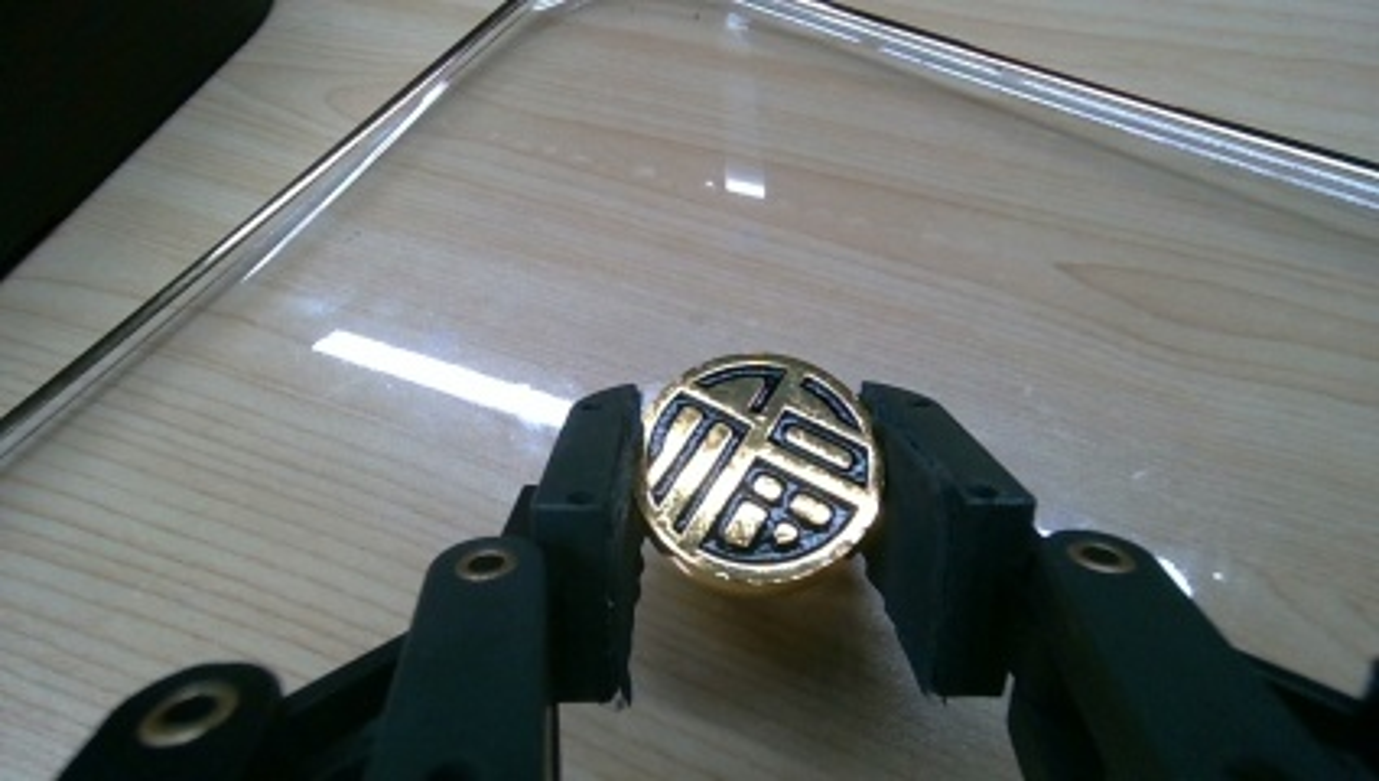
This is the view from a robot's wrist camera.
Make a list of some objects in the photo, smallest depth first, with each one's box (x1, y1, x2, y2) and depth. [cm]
black object: [65, 384, 1379, 781], 6.1 cm
clear plastic tray: [0, 0, 1379, 778], 13.7 cm

